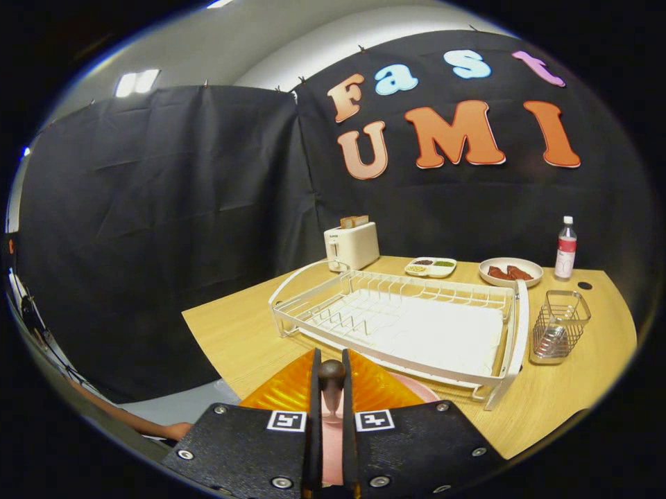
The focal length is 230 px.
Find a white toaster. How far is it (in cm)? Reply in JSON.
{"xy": [352, 243], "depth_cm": 69.5}
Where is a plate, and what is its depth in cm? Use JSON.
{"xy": [423, 271], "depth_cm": 62.9}
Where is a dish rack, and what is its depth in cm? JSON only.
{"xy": [432, 328], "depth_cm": 36.4}
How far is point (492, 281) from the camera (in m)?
0.468
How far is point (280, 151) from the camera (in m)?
1.036
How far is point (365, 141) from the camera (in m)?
0.863
